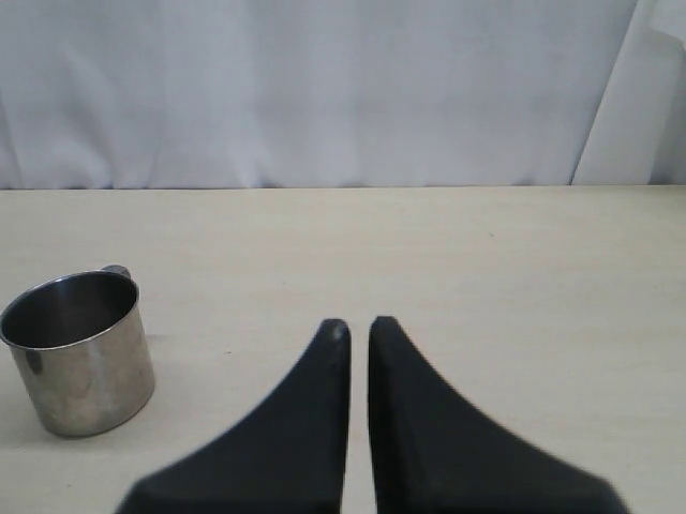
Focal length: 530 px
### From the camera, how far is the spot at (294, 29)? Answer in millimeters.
611 millimeters.

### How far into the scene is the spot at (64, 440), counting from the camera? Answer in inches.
13.6 inches.

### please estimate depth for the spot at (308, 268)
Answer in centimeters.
53.4 centimeters.

